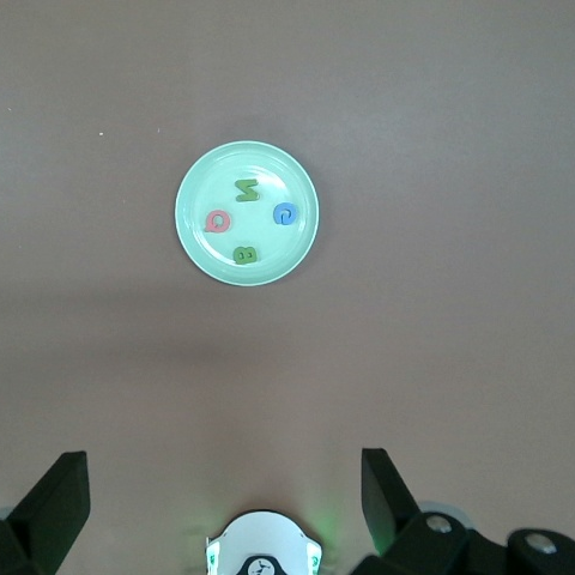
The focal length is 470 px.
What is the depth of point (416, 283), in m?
0.67
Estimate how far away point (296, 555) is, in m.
0.70
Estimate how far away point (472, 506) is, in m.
0.73
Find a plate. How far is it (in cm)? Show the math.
Position in the image: (246, 203)
Edge pixels: (246, 141), (246, 285)
Span in pixels = 285 - 141 = 144 px
Actual span: about 19.7 cm
Depth = focal length * actual span / span in pixels = 470 * 19.7 / 144 = 64.3 cm
